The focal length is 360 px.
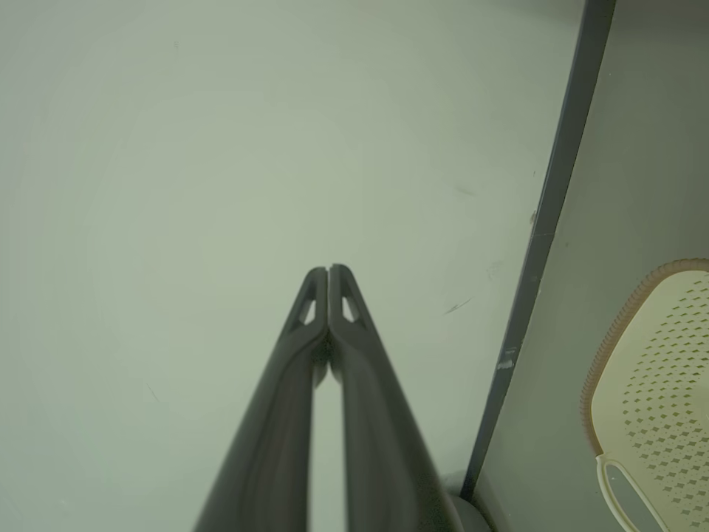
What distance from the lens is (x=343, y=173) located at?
0.56 metres

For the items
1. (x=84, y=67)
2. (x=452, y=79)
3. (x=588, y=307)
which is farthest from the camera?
(x=588, y=307)

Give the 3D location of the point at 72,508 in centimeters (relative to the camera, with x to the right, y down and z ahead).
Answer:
(-76.5, 66.6, 87.8)

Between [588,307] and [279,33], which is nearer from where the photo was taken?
[279,33]

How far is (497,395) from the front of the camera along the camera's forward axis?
960 millimetres

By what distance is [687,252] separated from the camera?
1.546 feet

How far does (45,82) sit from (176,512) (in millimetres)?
1131

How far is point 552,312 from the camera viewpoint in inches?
29.06

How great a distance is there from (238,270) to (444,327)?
44.6cm

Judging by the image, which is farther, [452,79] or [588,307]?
[588,307]

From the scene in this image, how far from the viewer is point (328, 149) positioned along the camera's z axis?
531 mm

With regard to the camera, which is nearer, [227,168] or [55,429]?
[227,168]

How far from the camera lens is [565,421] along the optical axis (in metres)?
0.73

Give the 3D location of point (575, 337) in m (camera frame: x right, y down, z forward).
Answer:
(0.388, 0.126, 0.681)

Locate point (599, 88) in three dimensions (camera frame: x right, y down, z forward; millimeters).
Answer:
(358, -260, 560)

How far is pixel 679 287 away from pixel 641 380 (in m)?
0.15

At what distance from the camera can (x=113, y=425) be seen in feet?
2.42

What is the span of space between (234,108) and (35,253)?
389 millimetres

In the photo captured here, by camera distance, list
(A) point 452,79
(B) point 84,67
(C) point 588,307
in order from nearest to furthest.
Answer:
(B) point 84,67
(A) point 452,79
(C) point 588,307

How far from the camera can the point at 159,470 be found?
33.92 inches

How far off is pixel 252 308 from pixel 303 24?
1.503ft

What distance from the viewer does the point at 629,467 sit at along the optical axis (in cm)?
44.1

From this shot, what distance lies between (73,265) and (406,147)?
1.826 feet
